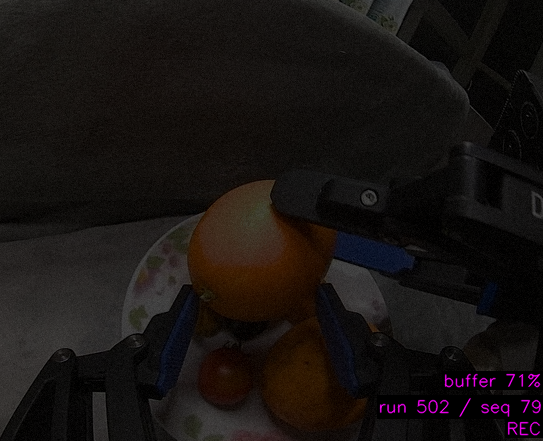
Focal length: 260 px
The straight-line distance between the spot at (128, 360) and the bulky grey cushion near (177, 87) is 130 millimetres.
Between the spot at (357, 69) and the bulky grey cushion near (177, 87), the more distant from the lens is the spot at (357, 69).
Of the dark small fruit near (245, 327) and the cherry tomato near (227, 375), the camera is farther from the dark small fruit.
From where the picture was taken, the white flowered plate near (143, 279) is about 136 millimetres away.
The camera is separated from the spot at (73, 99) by 94 millimetres.
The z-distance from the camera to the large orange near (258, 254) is 95 millimetres.
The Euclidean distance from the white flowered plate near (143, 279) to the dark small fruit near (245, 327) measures 68 millimetres.
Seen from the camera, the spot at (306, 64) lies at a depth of 152 millimetres.
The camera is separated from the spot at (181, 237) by 165 millimetres.
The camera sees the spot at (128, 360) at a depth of 62 millimetres.
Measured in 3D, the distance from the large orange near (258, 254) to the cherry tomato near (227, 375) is 74 millimetres.
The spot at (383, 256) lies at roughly 137 millimetres from the camera.
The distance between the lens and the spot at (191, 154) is 166 millimetres.
